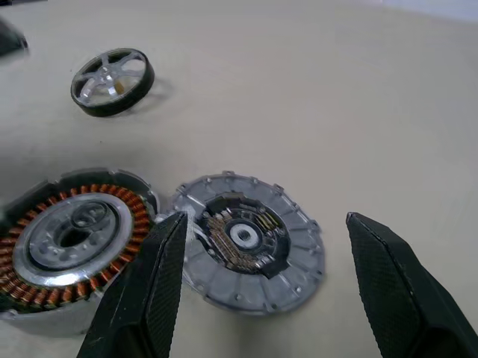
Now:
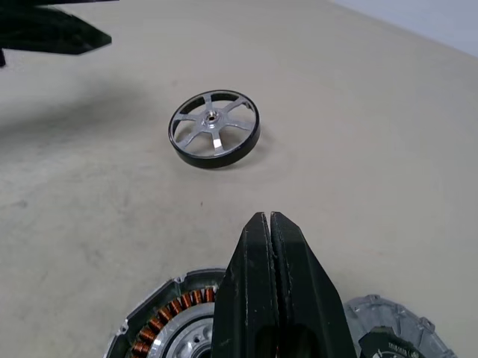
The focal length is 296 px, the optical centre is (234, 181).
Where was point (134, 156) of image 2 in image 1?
[39, 117]
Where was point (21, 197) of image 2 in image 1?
out of view
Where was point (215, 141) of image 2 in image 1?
[110, 89]
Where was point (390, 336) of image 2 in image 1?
[241, 198]
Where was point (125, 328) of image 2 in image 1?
[3, 218]
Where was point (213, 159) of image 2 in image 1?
[110, 105]
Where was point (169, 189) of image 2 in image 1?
[70, 136]
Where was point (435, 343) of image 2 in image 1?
[283, 200]
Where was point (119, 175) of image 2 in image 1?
[22, 132]
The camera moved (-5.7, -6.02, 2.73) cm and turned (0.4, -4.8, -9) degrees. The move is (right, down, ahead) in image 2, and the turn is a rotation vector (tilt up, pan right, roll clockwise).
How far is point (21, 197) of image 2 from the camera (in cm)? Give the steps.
Match in image 1: out of view, so can't triangulate
Depth ≈ 20.4 cm
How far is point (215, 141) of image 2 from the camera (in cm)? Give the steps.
Match in image 1: (110, 89)
Lens distortion: small
Without the rotation = (110, 89) rotated by (-0.4, 4.8, 9) degrees = (153, 78)
Shift in y = 78 - 141 = -63 px
Pixels from centre = 78 - 181 = -103 px
Depth = (focal length × move down - pixels from centre × move ahead) / shift = (296 × (-6.02) - (-103) × 2.73) / (-63) = (-1781.92 - (-281.19)) / (-63) = -1500.73 / (-63) = 23.8 cm
